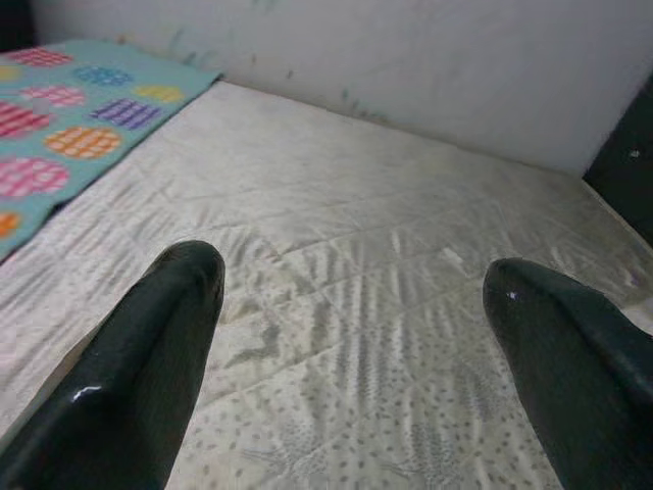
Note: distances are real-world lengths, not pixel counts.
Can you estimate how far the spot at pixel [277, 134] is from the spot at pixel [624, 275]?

They're about 86.9 centimetres apart.

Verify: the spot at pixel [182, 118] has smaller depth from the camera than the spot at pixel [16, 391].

No

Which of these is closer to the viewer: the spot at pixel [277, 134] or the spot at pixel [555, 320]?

Pretty sure it's the spot at pixel [555, 320].

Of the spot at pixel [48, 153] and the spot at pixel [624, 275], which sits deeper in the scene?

I'd go with the spot at pixel [624, 275].

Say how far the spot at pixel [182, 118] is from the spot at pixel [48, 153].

32.4 centimetres or so.

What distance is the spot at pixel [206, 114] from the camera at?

Depth: 103.7 centimetres.

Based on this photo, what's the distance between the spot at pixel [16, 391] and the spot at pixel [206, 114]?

Around 78.8 centimetres, point to point.

